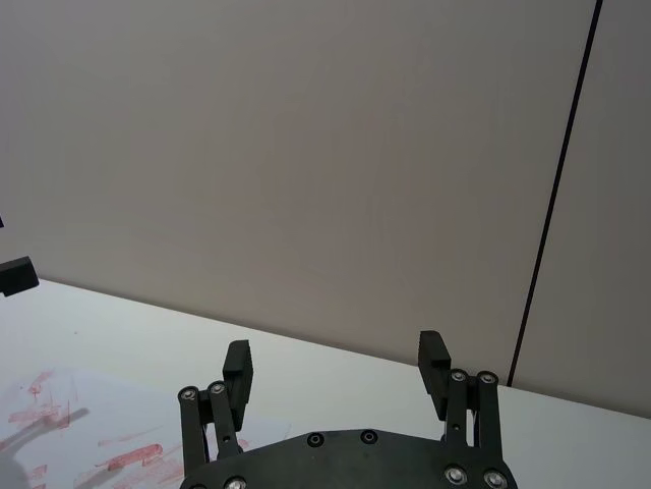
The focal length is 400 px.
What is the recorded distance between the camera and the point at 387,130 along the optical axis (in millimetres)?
422

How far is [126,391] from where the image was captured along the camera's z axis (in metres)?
0.410

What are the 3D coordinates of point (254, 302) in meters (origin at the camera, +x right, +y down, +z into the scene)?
(-0.094, 0.075, 0.520)

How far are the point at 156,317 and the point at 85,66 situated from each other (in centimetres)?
33.4

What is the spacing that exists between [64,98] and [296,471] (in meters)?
0.602

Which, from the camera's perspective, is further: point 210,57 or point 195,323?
point 195,323

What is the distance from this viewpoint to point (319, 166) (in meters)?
0.452

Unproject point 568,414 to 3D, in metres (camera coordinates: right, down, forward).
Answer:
(0.249, 0.175, 0.409)

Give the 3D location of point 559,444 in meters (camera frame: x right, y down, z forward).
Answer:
(0.221, 0.190, 0.375)

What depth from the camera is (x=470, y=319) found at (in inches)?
17.73

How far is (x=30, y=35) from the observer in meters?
0.511

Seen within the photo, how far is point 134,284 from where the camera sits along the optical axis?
1.877 feet

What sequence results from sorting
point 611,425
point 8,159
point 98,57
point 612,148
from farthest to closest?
point 8,159
point 98,57
point 611,425
point 612,148

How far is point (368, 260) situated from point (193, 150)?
0.828 ft

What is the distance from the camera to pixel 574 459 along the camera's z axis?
14.27 inches

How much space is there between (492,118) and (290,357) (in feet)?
1.102

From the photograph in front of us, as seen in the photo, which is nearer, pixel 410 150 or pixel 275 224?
pixel 410 150

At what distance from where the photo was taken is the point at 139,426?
0.370 meters

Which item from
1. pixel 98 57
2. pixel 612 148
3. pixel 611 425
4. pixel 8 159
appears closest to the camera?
pixel 612 148

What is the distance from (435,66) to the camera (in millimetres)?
394

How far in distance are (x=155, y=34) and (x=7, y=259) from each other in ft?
1.472

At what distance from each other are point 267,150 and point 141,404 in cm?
30.0

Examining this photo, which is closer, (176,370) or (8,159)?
(176,370)
